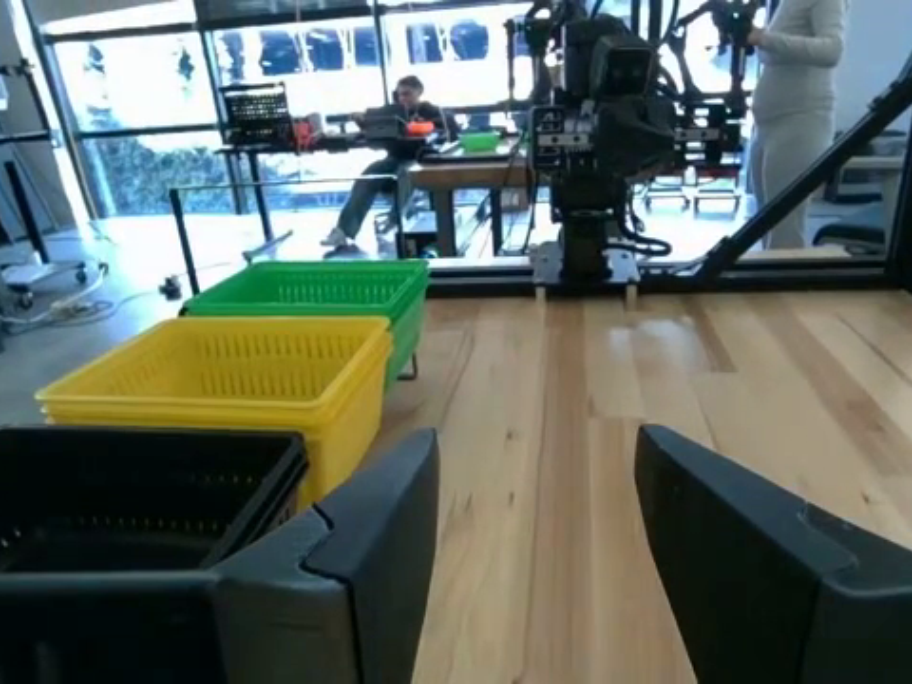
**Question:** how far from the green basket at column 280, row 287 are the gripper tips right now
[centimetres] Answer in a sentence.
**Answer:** The gap is 44.6cm.

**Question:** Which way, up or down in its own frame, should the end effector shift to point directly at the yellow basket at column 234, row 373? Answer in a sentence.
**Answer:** It's down.

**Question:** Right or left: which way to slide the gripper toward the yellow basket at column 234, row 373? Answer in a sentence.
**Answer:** I'd say left.

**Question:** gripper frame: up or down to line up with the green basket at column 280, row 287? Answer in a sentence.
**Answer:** Go down.

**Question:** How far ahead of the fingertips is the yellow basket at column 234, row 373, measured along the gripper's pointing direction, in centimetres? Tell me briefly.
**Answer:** Roughly 27.5cm ahead of the tips.

